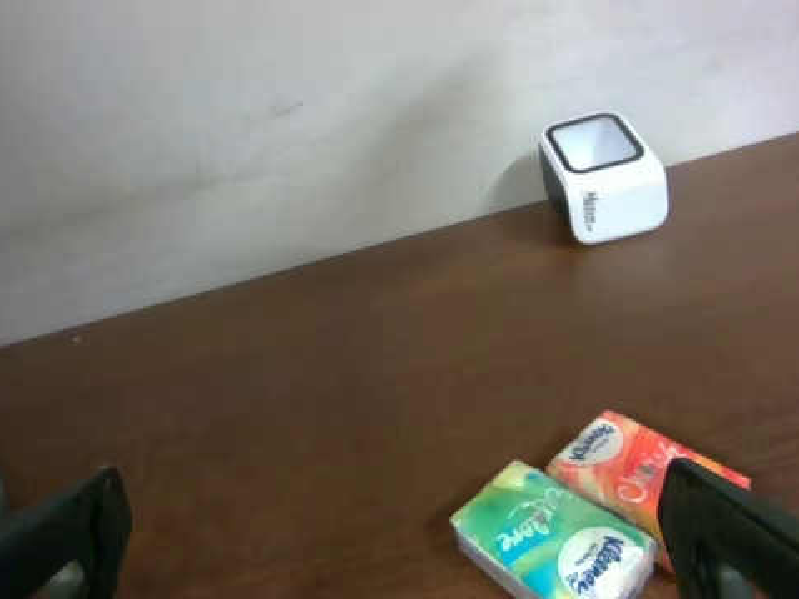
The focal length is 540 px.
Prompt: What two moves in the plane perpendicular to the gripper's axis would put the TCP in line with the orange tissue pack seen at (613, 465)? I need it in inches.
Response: Right 4.2 in, down 4.6 in

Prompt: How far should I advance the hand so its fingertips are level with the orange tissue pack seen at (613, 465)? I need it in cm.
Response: 13.1 cm

